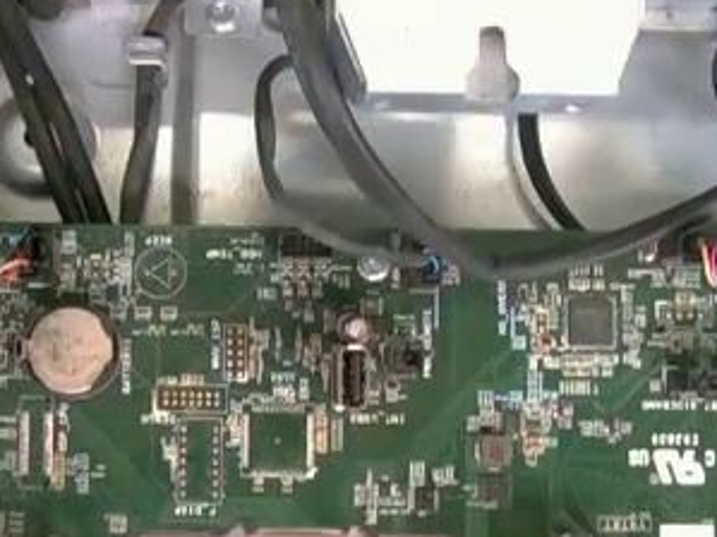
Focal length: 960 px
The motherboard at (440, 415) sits 0.227 m from the camera.
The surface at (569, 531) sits 0.228 m from the camera.
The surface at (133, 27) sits 0.247 m from the camera.
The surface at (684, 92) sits 0.257 m from the camera.
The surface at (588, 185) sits 0.250 m from the camera.
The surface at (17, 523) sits 0.213 m from the camera.
